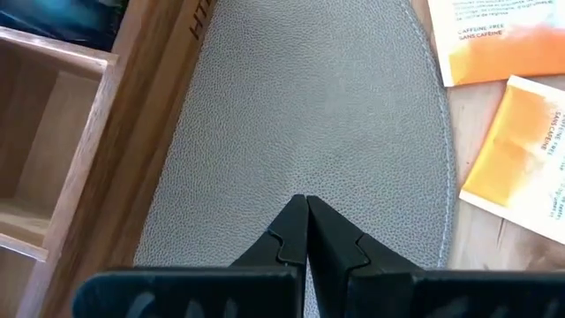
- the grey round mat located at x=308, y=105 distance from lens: 5.9 in
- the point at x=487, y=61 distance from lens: 5.6 in
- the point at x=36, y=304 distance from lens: 4.0 in
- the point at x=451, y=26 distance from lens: 5.8 in
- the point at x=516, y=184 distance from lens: 5.2 in
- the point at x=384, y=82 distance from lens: 5.8 in
